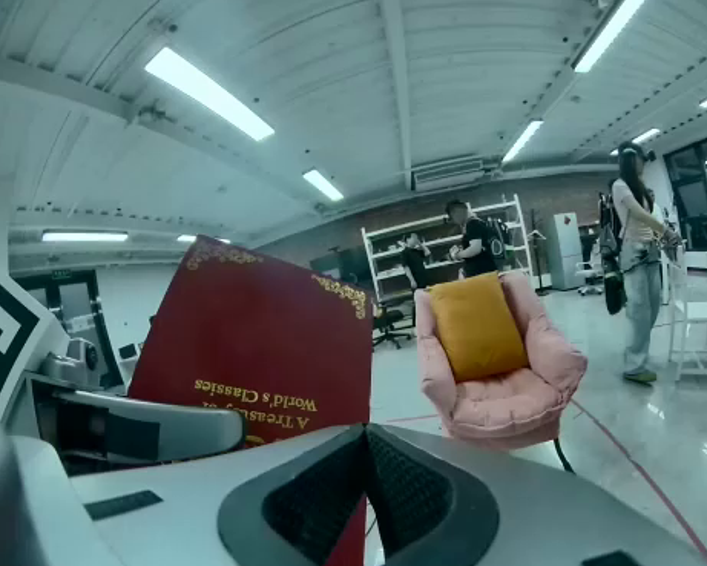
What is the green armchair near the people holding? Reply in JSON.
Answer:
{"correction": "the armchair is pink, not green", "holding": "a pillow"}
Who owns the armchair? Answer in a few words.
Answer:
Can't tell from the photo.
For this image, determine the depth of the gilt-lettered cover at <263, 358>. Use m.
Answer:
0.15 m.
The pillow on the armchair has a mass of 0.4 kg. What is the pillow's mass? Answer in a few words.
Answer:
0.4 kg
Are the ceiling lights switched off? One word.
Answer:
No
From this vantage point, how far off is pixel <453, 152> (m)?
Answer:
3.54 m.
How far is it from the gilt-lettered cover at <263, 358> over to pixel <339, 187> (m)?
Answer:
4.44 m.
